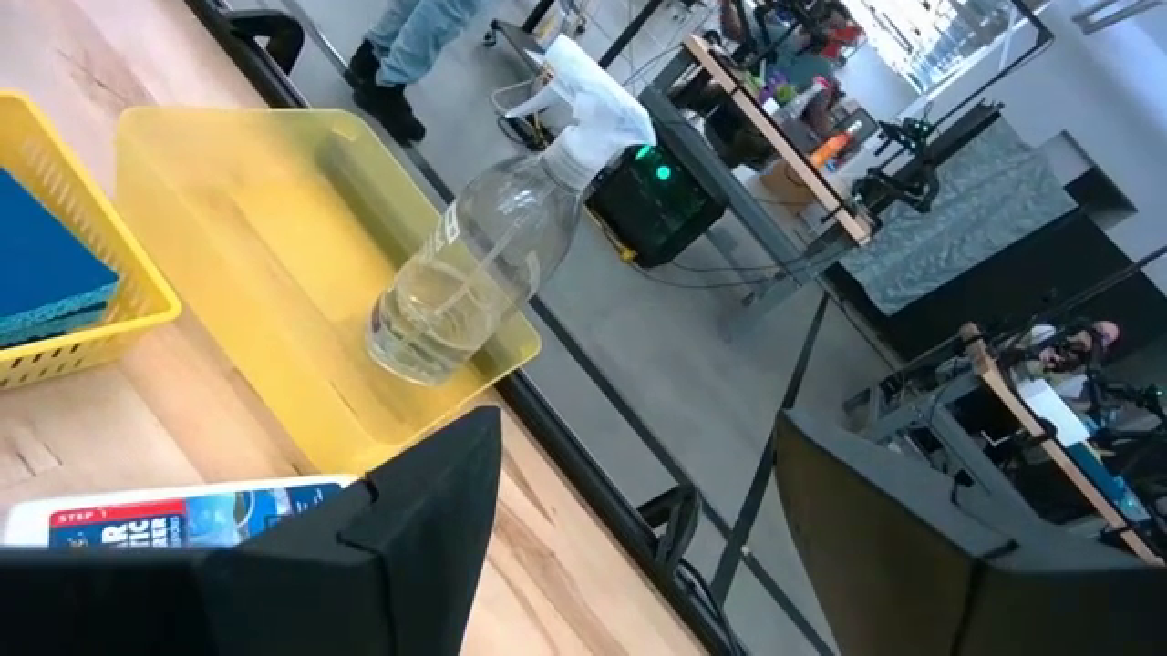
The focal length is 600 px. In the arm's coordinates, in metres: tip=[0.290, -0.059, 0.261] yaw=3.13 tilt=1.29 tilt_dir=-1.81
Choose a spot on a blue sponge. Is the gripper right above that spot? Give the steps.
Blue sponge: at (59, 281)
Where the gripper would land: below the image
Error right in the image ≈ -0.153 m
Error up in the image ≈ 0.152 m
Image right, in the arm's axes = (cos(yaw), sin(yaw)) = (cos(3.13), sin(3.13)) = (-1.000, 0.012)
Image up, in the arm's axes = (-sin(yaw), cos(yaw)) = (-0.012, -1.000)
Move = error right · image right + error up · image up = -0.153 · (-1.000, 0.012) + 0.152 · (-0.012, -1.000) = (0.151, -0.154) m
Goal = tip + move = (0.290, -0.059) + (0.151, -0.154) = (0.441, -0.213) m
Length of the move = √(0.151² + (-0.154)²) = 0.216 m
Lined up (within 0.02 m)? 0.216 ≥ 0.02, so no
